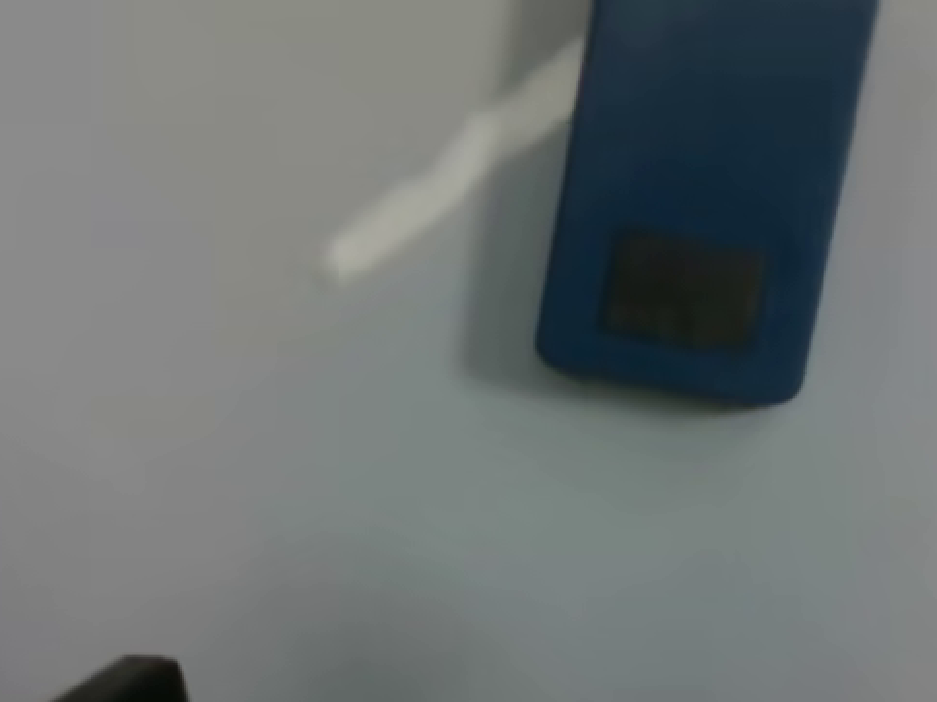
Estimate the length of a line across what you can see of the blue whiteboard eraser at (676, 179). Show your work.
Physical size ≈ 5.2 cm
Opposite edges: (565, 158), (836, 209)
Size in pixels = sqrt((836 - 565)^2 + (209 - 158)^2) = 276 px
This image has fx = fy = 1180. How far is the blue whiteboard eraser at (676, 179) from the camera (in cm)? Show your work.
Depth = focal length * physical size / size in pixels = 1180 * 5.2 / 276 = 22.2 cm
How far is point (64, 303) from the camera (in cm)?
23.7
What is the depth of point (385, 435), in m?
0.24
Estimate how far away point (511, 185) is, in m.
0.24
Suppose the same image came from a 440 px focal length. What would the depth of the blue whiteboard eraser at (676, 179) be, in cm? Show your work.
Depth = focal length * physical size / size in pixels = 440 * 5.2 / 276 = 8.3 cm
